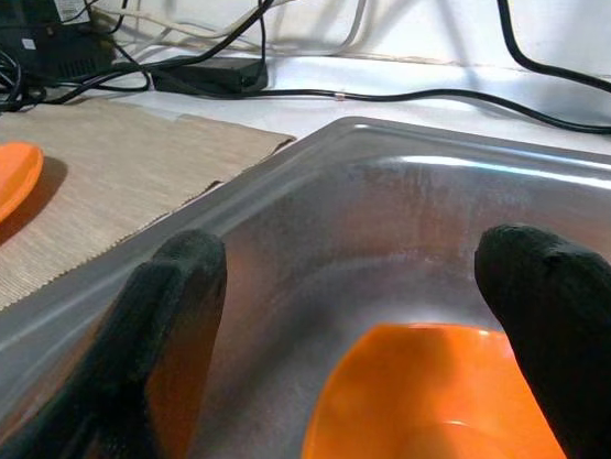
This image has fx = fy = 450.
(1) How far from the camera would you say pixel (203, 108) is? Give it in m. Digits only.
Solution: 0.469
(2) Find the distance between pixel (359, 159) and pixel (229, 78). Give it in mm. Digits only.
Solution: 225
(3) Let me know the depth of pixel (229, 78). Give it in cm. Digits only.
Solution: 48.2
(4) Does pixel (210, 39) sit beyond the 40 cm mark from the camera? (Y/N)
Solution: Y.
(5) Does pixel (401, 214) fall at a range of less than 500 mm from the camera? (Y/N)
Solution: Y.
